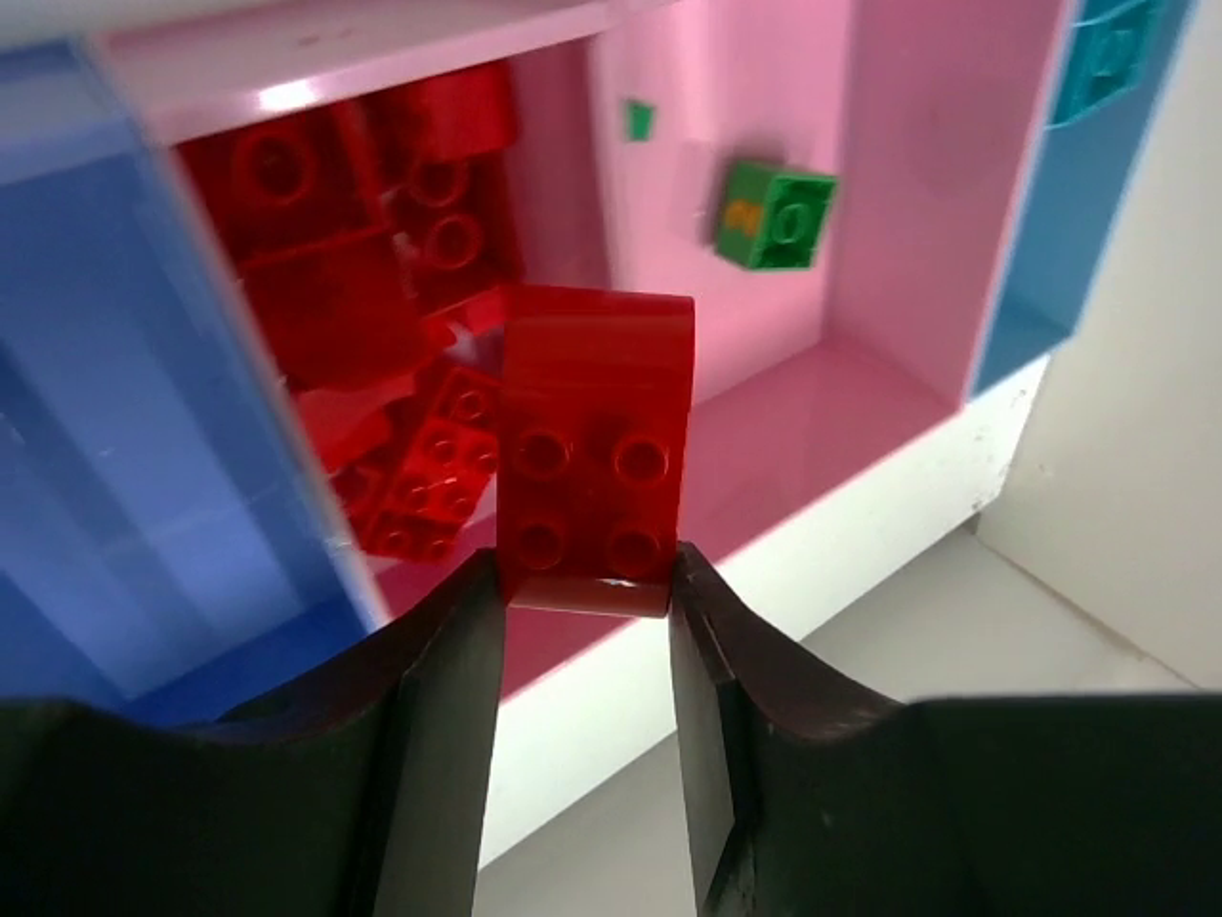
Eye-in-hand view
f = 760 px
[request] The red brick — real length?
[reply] 56 mm
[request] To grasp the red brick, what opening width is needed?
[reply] 31 mm
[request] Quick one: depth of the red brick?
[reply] 128 mm
